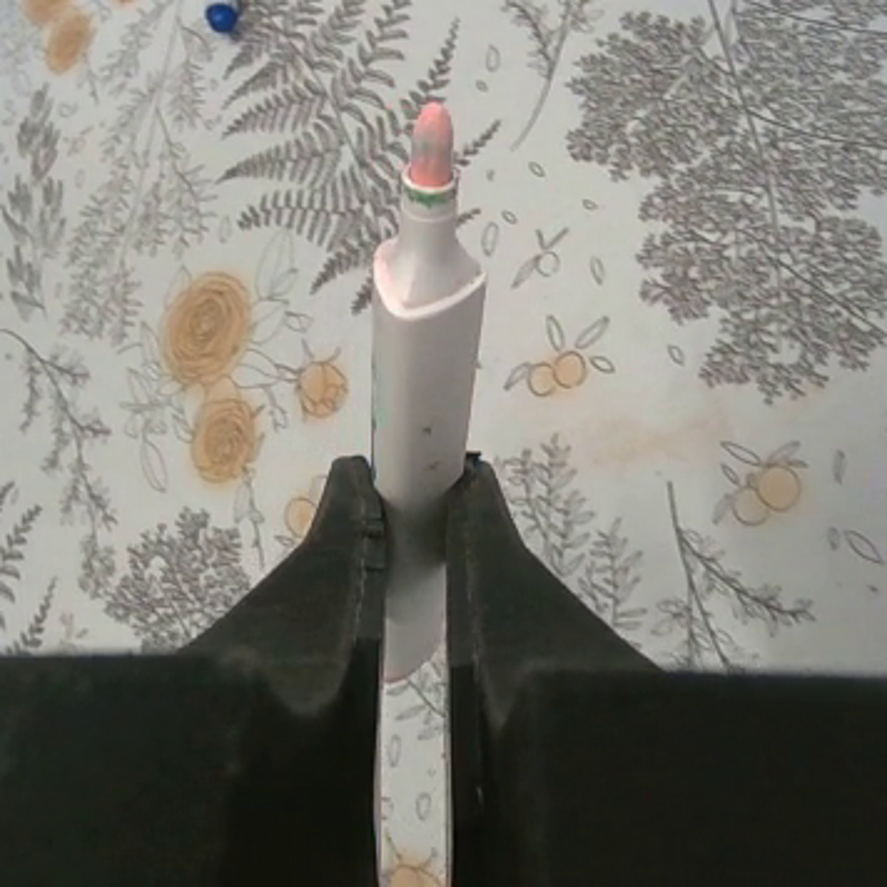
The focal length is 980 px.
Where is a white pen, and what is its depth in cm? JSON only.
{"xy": [427, 280], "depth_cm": 10.6}
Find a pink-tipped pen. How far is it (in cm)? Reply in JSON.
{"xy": [434, 125], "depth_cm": 10.0}
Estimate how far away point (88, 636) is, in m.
0.319
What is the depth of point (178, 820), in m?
0.032
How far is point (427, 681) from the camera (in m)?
0.253
